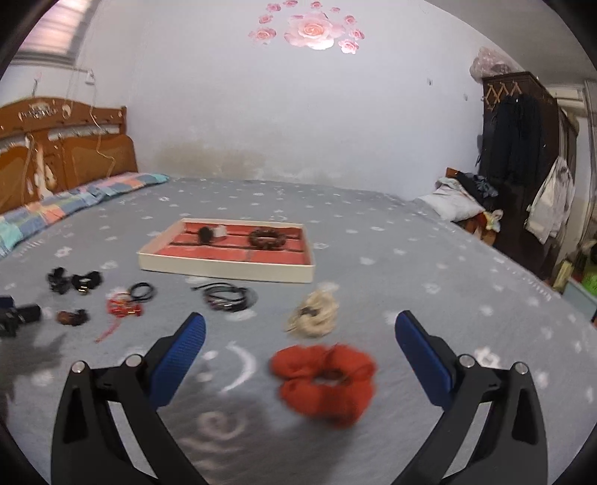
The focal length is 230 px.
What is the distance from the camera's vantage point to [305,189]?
53.03 inches

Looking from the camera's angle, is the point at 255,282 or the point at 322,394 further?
the point at 255,282

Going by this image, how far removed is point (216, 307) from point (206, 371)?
113 mm

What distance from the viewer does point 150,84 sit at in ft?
3.940

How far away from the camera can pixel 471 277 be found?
0.452 meters

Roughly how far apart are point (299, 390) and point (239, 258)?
0.331 metres

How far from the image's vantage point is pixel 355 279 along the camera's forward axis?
0.417m

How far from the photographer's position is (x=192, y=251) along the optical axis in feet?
1.505

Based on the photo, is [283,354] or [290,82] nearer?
[283,354]

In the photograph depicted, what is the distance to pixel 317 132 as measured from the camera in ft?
4.800

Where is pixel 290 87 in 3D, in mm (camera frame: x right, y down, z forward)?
(-57, -1100, 1329)

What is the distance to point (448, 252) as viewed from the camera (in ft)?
2.017

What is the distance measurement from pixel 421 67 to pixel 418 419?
2.129 m

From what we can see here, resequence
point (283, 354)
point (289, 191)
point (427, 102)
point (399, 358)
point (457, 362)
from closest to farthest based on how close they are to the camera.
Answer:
point (457, 362) → point (283, 354) → point (399, 358) → point (289, 191) → point (427, 102)

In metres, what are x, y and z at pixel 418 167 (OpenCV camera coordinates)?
(0.944, -0.611, 1.567)

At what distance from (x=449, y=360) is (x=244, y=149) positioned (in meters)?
1.651

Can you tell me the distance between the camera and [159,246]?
43.7 cm

